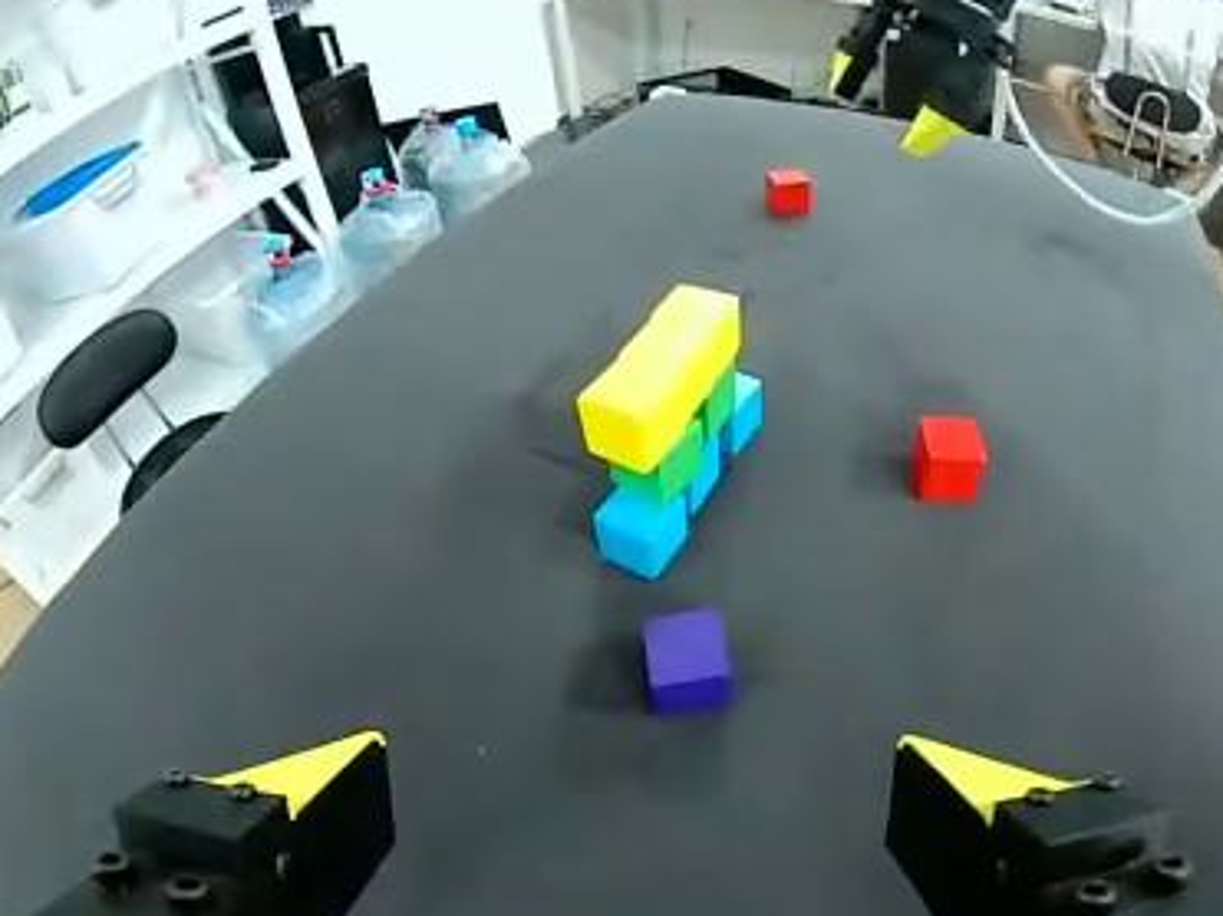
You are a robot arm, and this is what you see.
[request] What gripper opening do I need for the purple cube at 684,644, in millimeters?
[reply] Approximately 31 millimeters
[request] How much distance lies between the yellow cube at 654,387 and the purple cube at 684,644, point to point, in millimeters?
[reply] Approximately 100 millimeters
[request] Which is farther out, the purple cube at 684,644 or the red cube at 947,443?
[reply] The red cube
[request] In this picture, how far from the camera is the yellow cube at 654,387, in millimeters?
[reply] Approximately 268 millimeters
